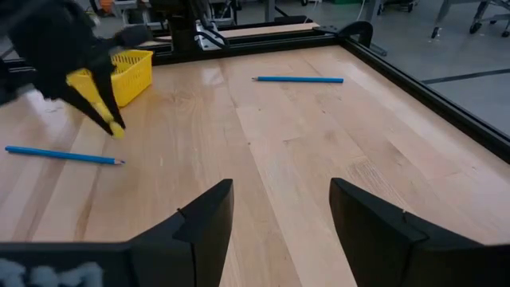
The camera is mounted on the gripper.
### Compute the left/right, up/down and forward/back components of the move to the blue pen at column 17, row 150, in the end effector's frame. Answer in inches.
13.0 left / 2.8 down / 8.5 forward

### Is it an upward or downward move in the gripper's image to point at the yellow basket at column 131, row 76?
up

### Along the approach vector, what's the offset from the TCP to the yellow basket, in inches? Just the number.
13.0

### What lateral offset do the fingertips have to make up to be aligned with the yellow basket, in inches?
8.5 left

